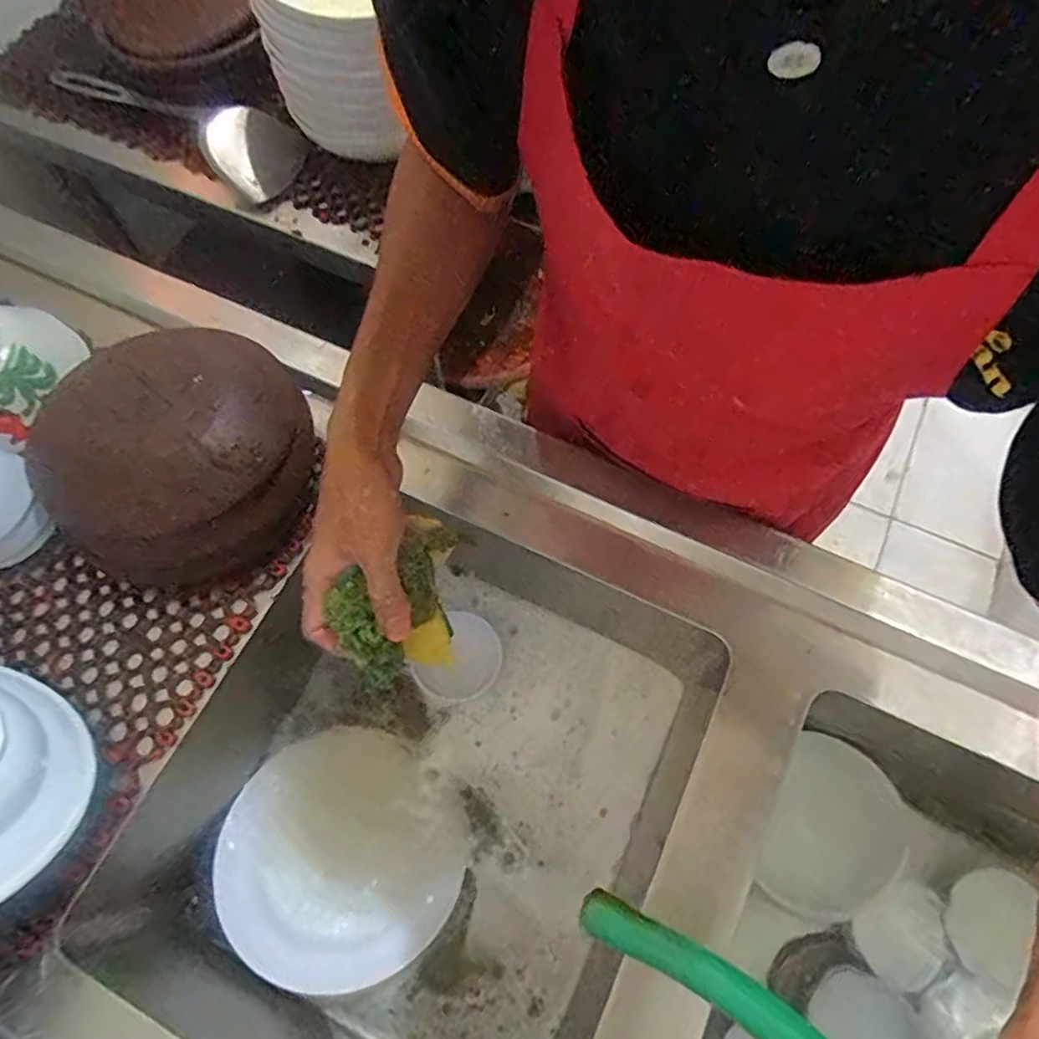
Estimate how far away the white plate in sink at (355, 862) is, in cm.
62.9
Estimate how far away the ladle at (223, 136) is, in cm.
68.0
